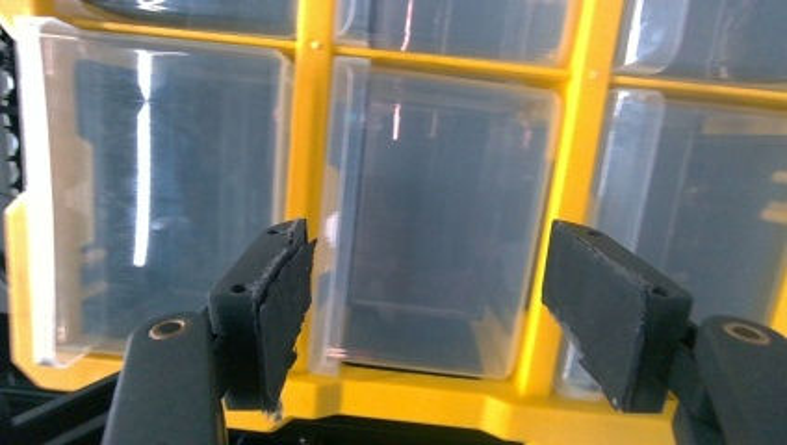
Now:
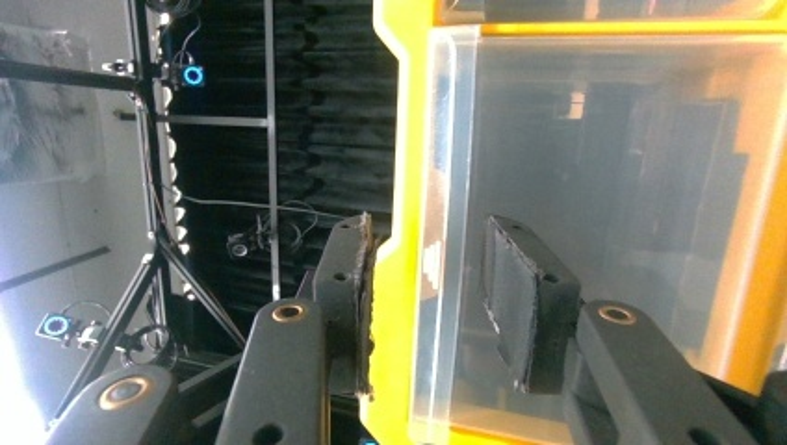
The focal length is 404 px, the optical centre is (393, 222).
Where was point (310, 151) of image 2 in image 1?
hidden
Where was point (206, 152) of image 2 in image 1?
hidden
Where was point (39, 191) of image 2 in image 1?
out of view
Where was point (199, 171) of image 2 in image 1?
hidden
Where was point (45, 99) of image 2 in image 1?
out of view
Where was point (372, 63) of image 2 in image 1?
hidden
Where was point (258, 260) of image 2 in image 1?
hidden
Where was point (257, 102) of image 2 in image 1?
hidden
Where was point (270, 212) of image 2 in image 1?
hidden
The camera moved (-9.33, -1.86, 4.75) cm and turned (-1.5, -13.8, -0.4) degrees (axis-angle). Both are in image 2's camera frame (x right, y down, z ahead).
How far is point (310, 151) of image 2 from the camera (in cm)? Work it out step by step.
Match in image 1: hidden, so can't triangulate
Estimated depth ≈ 205.3 cm
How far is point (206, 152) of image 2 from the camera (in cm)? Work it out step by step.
Match in image 1: hidden, so can't triangulate
Estimated depth ≈ 220.4 cm
